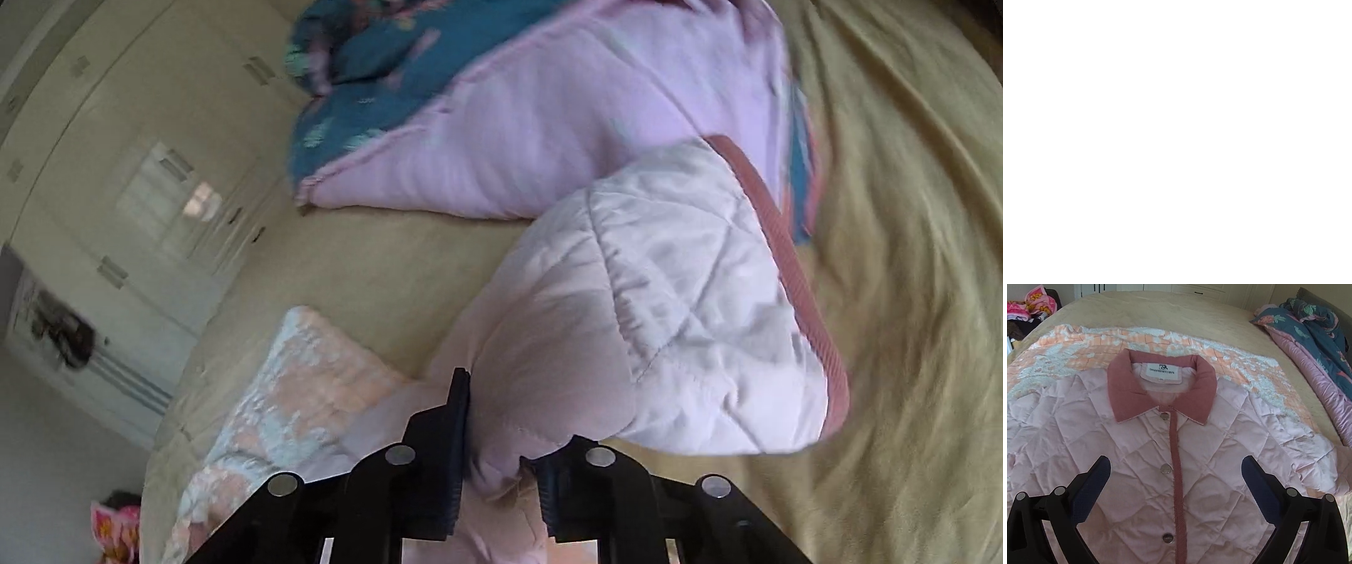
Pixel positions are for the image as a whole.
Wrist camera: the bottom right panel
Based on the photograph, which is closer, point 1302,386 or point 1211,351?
point 1211,351

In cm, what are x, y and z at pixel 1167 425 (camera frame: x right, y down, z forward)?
(-1.9, 0.3, 26.9)

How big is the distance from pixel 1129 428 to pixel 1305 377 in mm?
812

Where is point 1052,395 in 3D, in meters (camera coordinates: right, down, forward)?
(-0.253, -0.053, 0.241)

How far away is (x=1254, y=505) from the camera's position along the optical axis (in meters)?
0.208

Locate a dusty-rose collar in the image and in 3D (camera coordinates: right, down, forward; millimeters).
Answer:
(1128,393), at (-92, -53, 274)

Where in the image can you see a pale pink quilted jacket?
(1148,445)

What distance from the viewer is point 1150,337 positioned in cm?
43.9

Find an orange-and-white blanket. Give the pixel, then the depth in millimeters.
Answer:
[1076,350], 376 millimeters

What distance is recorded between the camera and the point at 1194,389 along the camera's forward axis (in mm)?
308

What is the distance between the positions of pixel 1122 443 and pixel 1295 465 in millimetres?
316

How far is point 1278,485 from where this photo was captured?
7.2cm

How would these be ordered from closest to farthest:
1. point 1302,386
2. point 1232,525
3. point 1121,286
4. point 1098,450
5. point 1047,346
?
point 1232,525 → point 1098,450 → point 1047,346 → point 1302,386 → point 1121,286

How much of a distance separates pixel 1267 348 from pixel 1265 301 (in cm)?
216.9

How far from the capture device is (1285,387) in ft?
1.526

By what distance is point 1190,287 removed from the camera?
5.432 ft

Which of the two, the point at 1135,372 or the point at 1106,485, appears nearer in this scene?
the point at 1106,485

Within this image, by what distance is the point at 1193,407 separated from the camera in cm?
29.1

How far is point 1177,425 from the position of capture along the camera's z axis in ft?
0.897

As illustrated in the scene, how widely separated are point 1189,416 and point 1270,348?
710 mm
